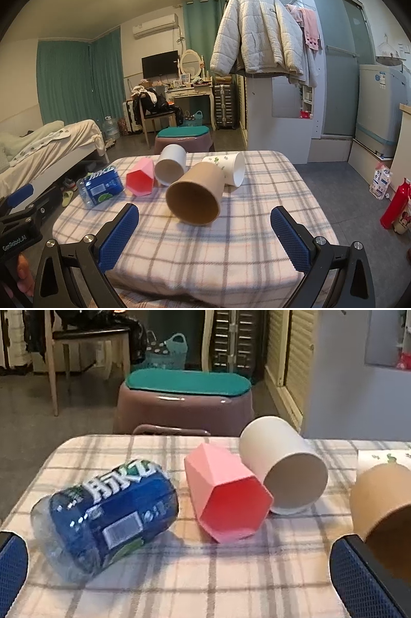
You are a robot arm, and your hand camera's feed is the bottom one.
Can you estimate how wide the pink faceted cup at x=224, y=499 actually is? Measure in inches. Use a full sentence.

A gripper closing on the pink faceted cup at x=224, y=499 needs an opening of about 2.3 in.

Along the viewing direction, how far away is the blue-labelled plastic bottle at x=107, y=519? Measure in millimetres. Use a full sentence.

The blue-labelled plastic bottle at x=107, y=519 sits 262 mm from the camera.

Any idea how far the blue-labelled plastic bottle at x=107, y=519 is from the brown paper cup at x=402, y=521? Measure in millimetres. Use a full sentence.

A string stretched from the blue-labelled plastic bottle at x=107, y=519 to the brown paper cup at x=402, y=521 would measure 260 mm.

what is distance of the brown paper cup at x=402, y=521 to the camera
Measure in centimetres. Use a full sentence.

The brown paper cup at x=402, y=521 appears at a camera distance of 28.9 cm.

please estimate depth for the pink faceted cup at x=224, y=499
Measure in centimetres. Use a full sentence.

From where the picture was taken, the pink faceted cup at x=224, y=499 is about 30.2 cm away.

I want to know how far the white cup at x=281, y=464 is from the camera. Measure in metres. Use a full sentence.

The distance from the camera to the white cup at x=281, y=464 is 0.330 m.

